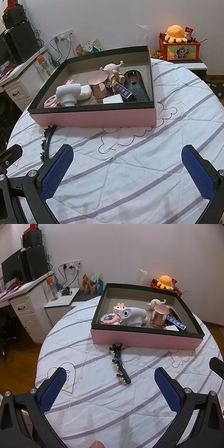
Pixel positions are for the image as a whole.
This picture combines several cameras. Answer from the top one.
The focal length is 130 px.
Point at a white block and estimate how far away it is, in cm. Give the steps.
Pixel: (112, 99)
Endpoints: (102, 99), (122, 98)
Size in pixels = √((122 − 102)² + (99 − 98)²) = 20 px
True size ≈ 4.0 cm
Distance = focal length × true size ÷ size in pixels = 130 × 4.0 ÷ 20 = 26.0 cm
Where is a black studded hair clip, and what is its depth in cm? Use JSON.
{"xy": [47, 140], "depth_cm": 23.3}
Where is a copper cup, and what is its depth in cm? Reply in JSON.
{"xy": [99, 88], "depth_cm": 25.8}
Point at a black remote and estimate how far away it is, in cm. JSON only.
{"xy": [136, 86], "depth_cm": 28.3}
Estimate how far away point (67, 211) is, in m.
0.137
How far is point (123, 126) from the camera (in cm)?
23.5
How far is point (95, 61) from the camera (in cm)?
39.0
